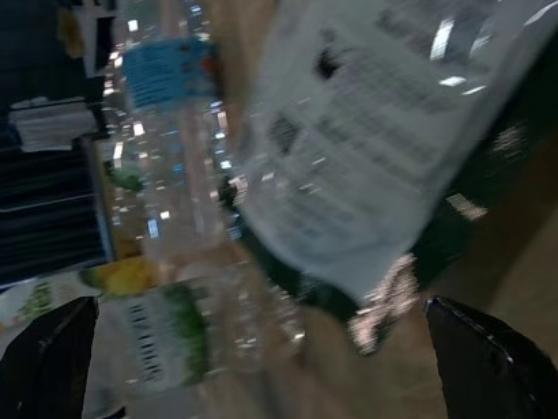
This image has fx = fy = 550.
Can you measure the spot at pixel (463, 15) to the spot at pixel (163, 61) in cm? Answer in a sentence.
As the crow flies, the spot at pixel (463, 15) to the spot at pixel (163, 61) is 23.8 cm.
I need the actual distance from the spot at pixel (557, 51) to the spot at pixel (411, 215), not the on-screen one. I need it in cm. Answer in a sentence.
The straight-line distance between the spot at pixel (557, 51) and the spot at pixel (411, 215) is 5.1 cm.
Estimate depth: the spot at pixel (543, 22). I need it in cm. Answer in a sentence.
The camera's distance to the spot at pixel (543, 22) comes out to 11.5 cm.
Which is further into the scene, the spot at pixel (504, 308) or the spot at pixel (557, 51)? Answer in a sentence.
Checking the spot at pixel (504, 308) against the spot at pixel (557, 51), the farther from the camera turns out to be the spot at pixel (504, 308).
